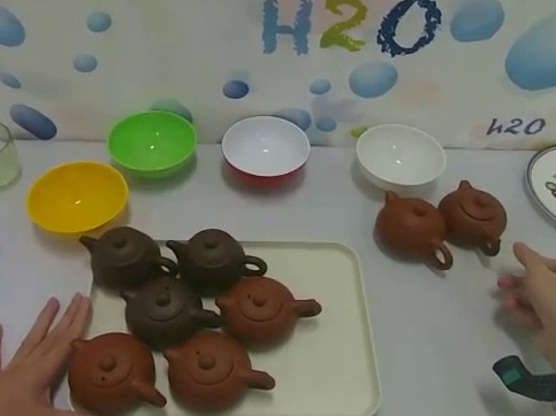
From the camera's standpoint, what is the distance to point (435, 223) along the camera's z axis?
639mm

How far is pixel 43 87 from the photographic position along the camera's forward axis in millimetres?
660

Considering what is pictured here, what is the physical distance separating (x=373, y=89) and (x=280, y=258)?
0.26m

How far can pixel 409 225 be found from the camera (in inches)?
25.20

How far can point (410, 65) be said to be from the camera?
2.162ft

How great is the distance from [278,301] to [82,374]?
198 mm

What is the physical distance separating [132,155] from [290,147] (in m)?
0.20

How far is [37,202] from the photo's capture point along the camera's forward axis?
0.62 m

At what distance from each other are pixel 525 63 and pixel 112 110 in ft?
1.70

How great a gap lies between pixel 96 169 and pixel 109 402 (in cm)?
28.9

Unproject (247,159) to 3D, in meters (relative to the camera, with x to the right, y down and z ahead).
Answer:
(-0.038, -0.067, 0.667)

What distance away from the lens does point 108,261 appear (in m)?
0.57

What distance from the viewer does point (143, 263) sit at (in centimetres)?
57.0

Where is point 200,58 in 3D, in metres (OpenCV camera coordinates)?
(-0.092, -0.197, 0.638)

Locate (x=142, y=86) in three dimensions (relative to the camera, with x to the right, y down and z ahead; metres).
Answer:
(-0.171, -0.170, 0.675)

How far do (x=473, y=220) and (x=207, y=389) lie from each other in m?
0.36

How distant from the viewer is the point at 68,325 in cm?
56.9

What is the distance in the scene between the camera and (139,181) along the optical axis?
2.263ft
